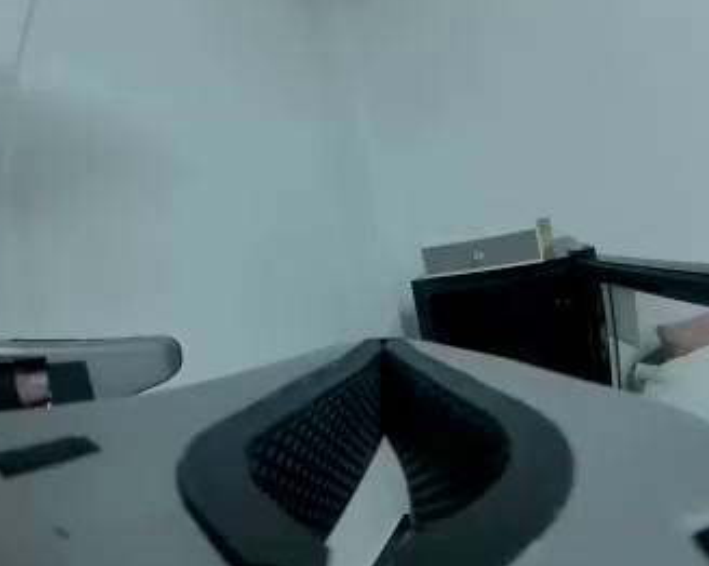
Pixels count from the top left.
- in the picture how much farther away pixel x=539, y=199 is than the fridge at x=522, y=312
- 14 cm.
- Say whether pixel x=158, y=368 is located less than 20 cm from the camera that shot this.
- Yes.
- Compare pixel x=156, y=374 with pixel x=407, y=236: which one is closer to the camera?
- Pixel x=156, y=374.
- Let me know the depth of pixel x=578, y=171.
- 71 cm.
